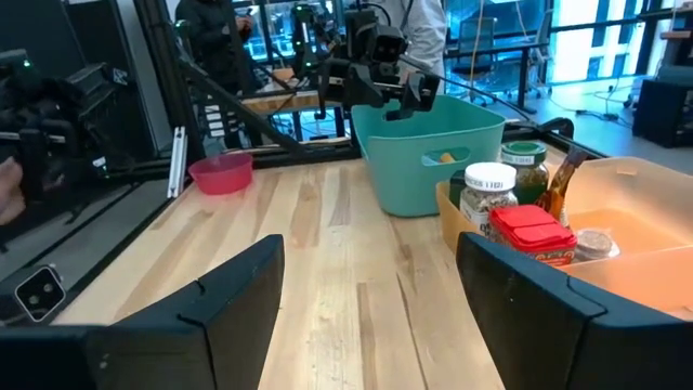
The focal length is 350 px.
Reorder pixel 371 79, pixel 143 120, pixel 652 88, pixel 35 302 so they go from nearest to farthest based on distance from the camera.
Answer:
1. pixel 35 302
2. pixel 371 79
3. pixel 652 88
4. pixel 143 120

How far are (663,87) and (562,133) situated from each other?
10.184ft

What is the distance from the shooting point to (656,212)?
40.5cm

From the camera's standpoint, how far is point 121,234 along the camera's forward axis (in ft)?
1.75

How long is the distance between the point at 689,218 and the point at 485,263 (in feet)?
1.43

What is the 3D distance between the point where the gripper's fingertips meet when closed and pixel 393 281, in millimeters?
271

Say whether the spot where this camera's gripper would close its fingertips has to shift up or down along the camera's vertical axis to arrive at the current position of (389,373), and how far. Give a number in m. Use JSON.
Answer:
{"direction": "down", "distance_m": 0.119}

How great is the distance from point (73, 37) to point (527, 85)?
5152 mm

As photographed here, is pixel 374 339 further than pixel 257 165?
No

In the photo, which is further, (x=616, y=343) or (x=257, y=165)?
(x=257, y=165)

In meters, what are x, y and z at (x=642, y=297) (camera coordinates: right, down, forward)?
(0.236, 0.083, 0.276)

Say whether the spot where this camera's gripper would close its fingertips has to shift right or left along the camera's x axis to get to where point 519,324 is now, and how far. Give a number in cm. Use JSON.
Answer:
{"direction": "right", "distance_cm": 2.7}

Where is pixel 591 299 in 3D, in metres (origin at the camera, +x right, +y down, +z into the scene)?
(0.046, 0.020, 0.065)

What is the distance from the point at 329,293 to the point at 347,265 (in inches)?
1.85

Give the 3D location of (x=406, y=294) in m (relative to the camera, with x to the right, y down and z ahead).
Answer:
(0.061, 0.100, 0.347)

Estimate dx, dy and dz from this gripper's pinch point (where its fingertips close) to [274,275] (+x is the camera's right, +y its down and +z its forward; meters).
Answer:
(-0.029, 0.004, -0.015)

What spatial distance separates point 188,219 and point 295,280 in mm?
263

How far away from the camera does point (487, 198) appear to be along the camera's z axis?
32.1 cm

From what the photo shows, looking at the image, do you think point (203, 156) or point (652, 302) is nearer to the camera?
point (652, 302)

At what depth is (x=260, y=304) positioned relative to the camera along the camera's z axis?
83mm

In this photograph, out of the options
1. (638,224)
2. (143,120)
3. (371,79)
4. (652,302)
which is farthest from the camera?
(143,120)

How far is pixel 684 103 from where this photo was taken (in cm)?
268.6

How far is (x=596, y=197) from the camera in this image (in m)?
0.45

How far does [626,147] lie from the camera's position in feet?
9.62

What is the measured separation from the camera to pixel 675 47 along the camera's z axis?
304.6 centimetres

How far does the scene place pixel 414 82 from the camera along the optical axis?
0.53 meters

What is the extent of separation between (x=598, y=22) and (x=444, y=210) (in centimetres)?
543.4
